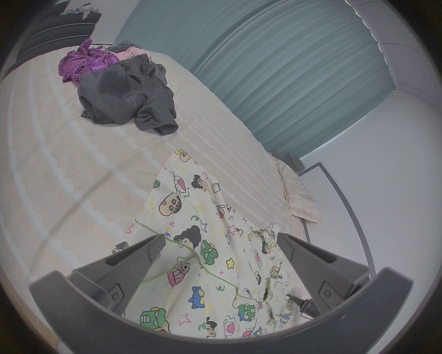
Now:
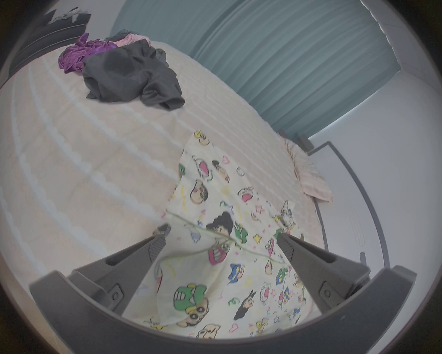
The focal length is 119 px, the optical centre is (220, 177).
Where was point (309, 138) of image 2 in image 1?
[300, 158]
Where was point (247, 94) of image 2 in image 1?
[243, 113]
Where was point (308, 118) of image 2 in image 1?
[301, 139]
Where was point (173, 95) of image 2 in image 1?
[166, 121]
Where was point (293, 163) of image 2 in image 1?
[283, 184]
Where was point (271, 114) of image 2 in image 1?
[265, 134]
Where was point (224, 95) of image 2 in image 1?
[219, 116]
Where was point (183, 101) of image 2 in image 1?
[177, 126]
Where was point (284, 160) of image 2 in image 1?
[274, 182]
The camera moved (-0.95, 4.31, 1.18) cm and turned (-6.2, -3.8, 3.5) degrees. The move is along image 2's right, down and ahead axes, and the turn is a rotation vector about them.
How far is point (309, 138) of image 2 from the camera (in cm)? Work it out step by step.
Match in image 1: (300, 158)
Lens distortion: too large to triangulate
Estimated depth ~ 136.3 cm
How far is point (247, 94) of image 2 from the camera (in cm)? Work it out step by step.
Match in image 1: (243, 113)
Lens distortion: too large to triangulate
Estimated depth ~ 118.2 cm
